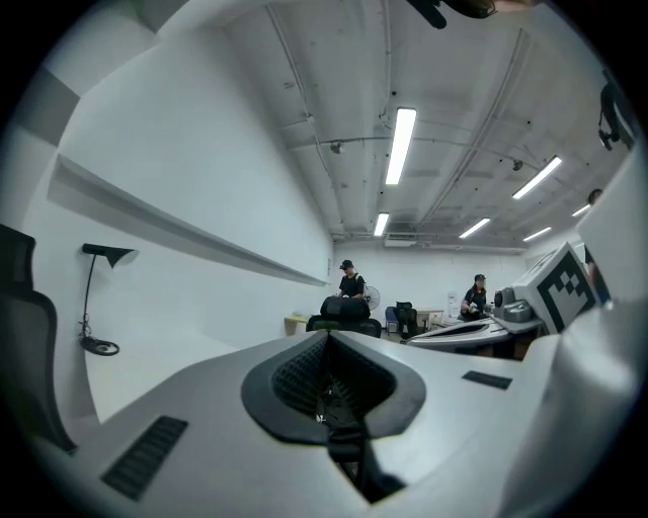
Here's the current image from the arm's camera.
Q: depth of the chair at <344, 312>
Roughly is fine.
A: The camera is 105cm from the chair at <344, 312>.
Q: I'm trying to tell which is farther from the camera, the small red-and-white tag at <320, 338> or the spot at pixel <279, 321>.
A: This image doesn't seem to have a small red-and-white tag in it.
